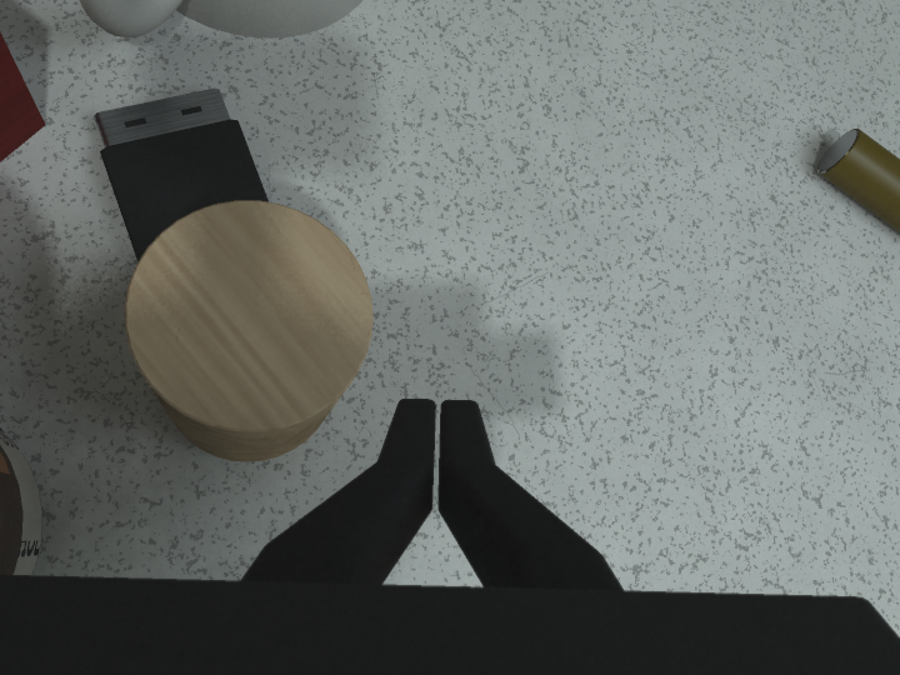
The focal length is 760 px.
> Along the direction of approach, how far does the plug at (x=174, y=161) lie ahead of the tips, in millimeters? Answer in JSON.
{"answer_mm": 67}
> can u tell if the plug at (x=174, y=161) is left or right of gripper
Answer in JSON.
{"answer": "left"}
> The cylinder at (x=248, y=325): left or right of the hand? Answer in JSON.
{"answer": "left"}
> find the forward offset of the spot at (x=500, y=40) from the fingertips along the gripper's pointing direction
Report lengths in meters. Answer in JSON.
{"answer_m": 0.13}
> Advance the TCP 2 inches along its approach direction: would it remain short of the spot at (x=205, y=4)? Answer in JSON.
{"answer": true}
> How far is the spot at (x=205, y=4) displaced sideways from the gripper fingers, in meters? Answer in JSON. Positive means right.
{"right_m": -0.07}
